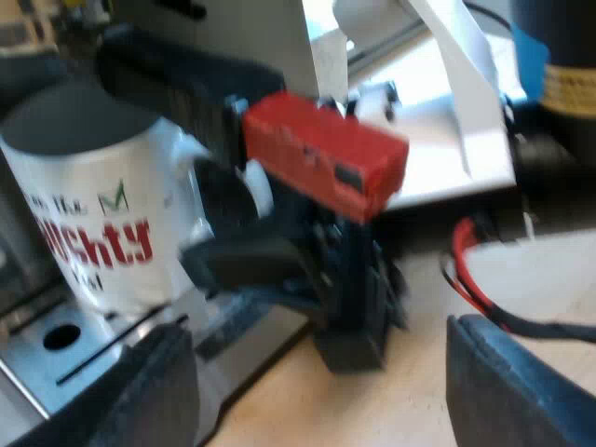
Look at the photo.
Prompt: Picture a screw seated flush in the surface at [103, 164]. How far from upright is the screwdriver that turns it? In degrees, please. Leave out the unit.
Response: 87

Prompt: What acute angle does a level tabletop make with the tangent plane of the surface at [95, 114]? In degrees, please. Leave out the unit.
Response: 2

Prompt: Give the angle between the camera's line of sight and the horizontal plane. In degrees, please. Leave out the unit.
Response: 40

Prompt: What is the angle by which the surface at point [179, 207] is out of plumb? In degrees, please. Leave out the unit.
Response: 2

